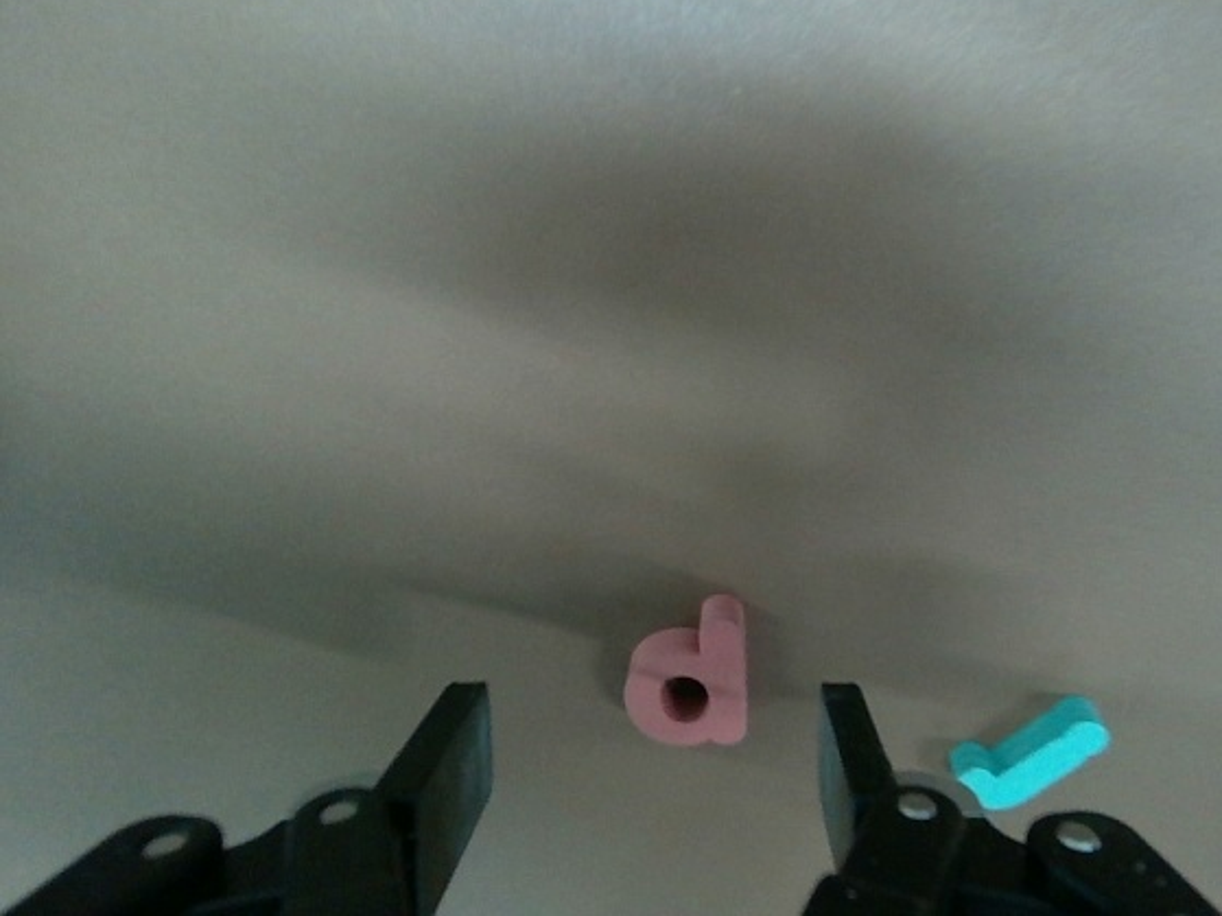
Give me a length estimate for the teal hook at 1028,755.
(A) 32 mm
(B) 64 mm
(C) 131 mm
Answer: A
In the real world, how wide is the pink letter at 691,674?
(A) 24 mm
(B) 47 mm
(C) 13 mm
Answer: A
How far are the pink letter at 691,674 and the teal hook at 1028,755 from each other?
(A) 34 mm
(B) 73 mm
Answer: B
